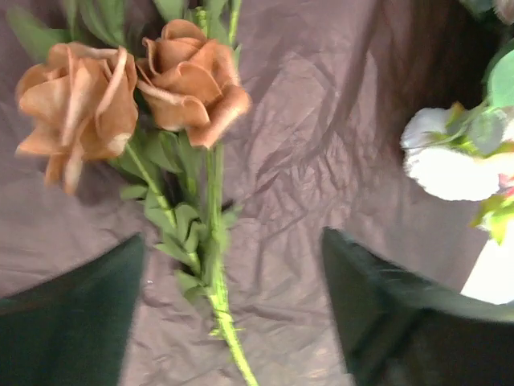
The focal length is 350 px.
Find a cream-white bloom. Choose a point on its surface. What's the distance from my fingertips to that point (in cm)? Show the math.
Where the fingertips would meet: at (237, 238), depth ≈ 14.9 cm
Cream-white bloom: at (453, 176), depth ≈ 24.4 cm
Ahead = object depth - fingertip depth = 24.4 - 14.9 = 9.5 cm
Right of the fingertips ≈ 15.3 cm
Down from the fingertips ≈ -3.1 cm
Total distance = sqrt(ahead^2 + right^2 + down^2) = sqrt(9.5^2 + 15.3^2 + (-3.1)^2) = 18.3 cm
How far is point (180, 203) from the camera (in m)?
0.186
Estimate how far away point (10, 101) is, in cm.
14.3
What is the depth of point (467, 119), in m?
0.224
